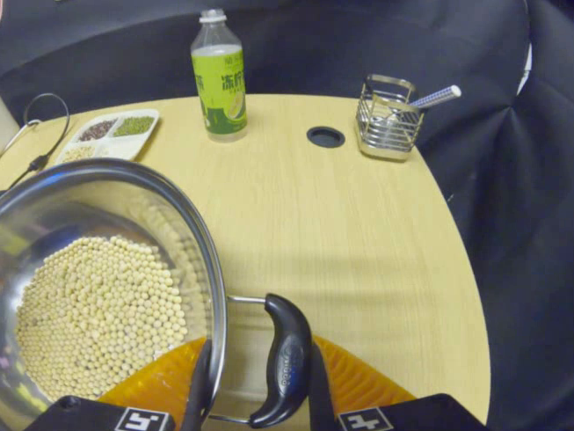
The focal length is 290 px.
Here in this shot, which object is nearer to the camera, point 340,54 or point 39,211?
point 39,211

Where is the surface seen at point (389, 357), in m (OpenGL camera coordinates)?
(0.096, -0.140, -0.211)

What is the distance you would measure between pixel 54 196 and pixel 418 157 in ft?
1.54

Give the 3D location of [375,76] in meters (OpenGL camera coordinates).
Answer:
(0.140, 0.236, -0.366)

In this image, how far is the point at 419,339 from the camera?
222 mm

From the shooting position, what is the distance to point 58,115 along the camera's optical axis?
20.87 inches

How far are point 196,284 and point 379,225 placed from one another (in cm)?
21.6

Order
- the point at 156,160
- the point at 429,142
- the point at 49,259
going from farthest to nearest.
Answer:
the point at 429,142 > the point at 156,160 > the point at 49,259

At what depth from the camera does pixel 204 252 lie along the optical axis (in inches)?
5.66

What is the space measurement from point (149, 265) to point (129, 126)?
323 millimetres

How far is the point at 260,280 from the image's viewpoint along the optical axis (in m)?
0.26

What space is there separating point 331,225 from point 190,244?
0.579 ft

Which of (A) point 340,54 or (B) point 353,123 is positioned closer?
(B) point 353,123

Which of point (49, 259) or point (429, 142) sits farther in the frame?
point (429, 142)

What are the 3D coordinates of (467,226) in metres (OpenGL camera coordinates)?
(0.601, -0.030, -0.801)

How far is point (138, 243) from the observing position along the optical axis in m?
0.22

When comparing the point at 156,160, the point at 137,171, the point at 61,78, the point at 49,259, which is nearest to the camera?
the point at 137,171

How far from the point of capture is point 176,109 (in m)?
0.46

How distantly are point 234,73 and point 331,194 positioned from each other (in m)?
0.21

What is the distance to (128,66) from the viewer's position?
1.589 ft

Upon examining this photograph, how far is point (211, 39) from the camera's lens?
0.883 feet

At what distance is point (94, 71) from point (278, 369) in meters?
0.74

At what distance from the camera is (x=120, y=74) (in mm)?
495
